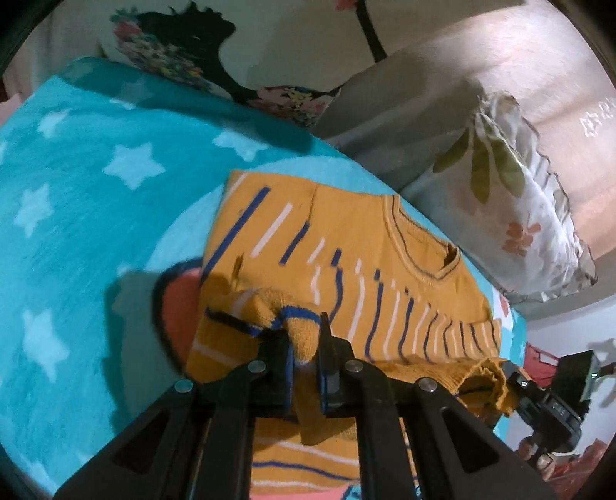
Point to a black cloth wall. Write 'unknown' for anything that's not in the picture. unknown
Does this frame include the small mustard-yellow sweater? Yes
